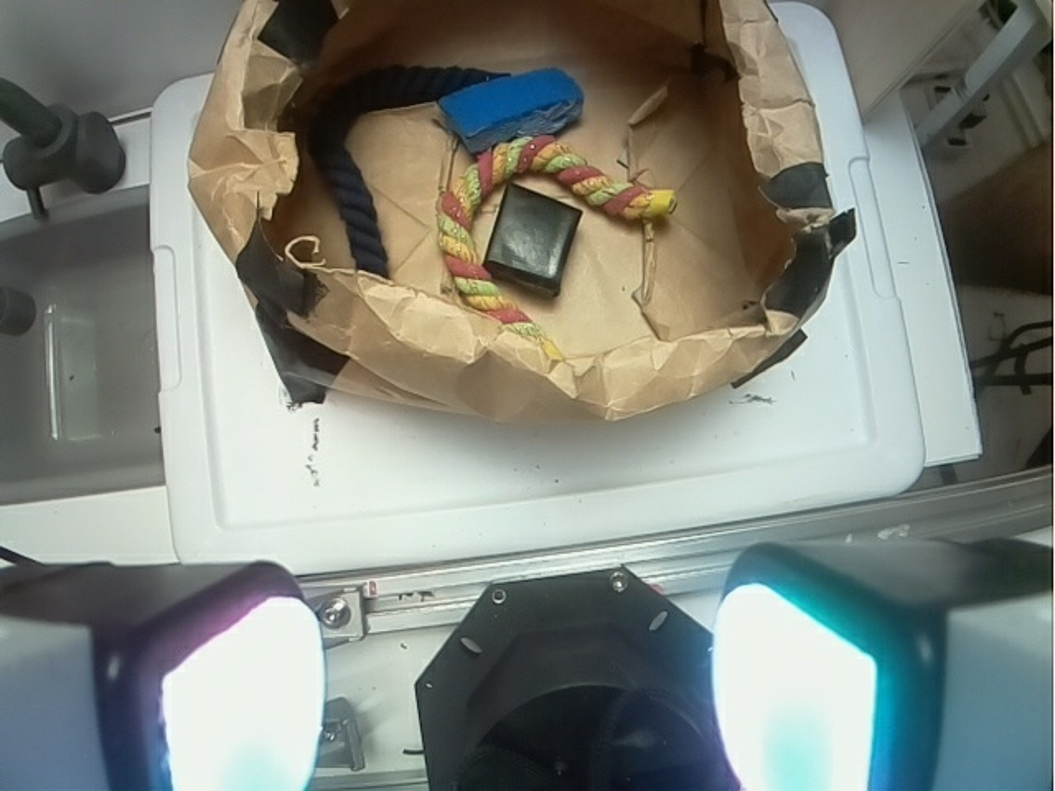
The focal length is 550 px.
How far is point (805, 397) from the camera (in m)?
0.290
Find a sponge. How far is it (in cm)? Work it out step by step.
Pixel: (536, 102)
Edges: (448, 126), (580, 90)
Span in the image = √((580 − 448)² + (126 − 90)²) = 137 px
Actual span ≈ 7.5 cm
Distance = focal length × actual span ÷ span in the image = 550 × 7.5 ÷ 137 = 30.1 cm
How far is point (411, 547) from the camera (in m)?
0.283
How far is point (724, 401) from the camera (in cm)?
28.9
